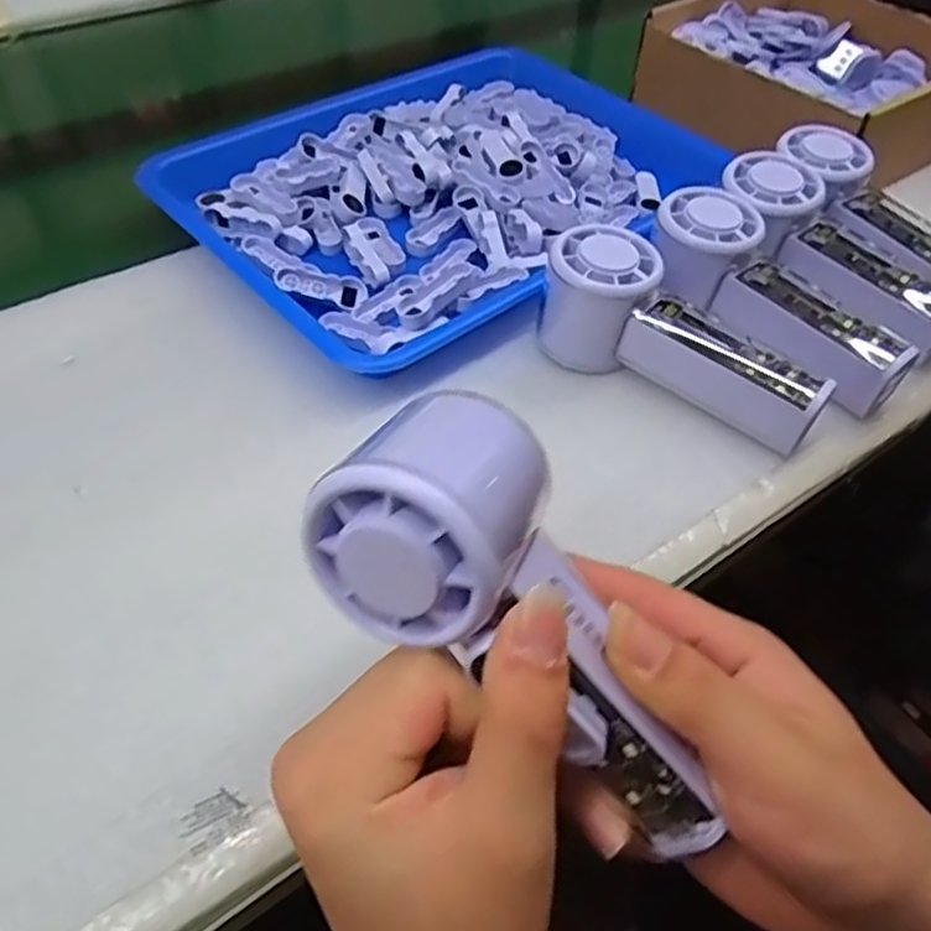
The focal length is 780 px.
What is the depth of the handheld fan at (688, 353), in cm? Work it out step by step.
Edge pixels: (546, 276), (833, 391)
Actual size ≈ 15.5 cm
Apparent size = √((833 - 546)² + (391 - 276)²) = 309 px
Distance = focal length × actual size / apparent size = 780 × 15.5 / 309 = 39.1 cm
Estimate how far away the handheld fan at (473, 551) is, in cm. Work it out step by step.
Edge pixels: (425, 393), (659, 860)
Actual size ≈ 15.3 cm
Apparent size = √((659 - 425)² + (860 - 393)²) = 522 px
Distance = focal length × actual size / apparent size = 780 × 15.3 / 522 = 22.9 cm
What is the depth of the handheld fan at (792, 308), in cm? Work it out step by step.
Edge pixels: (657, 212), (905, 374)
Actual size ≈ 15.9 cm
Apparent size = √((905 - 657)² + (374 - 212)²) = 296 px
Distance = focal length × actual size / apparent size = 780 × 15.9 / 296 = 41.9 cm
